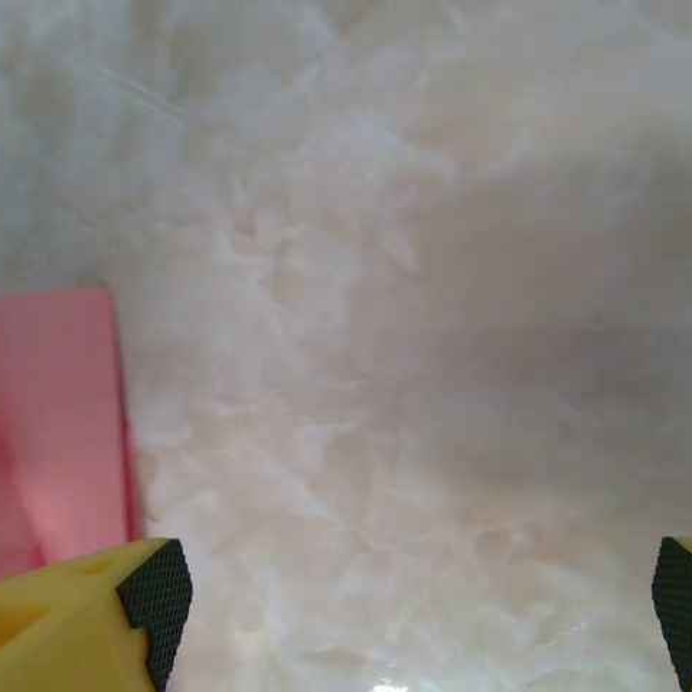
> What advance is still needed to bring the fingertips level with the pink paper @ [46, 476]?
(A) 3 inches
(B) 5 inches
(B)
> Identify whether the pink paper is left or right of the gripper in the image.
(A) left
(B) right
(A)
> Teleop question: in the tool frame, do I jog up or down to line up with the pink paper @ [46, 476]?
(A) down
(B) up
(A)
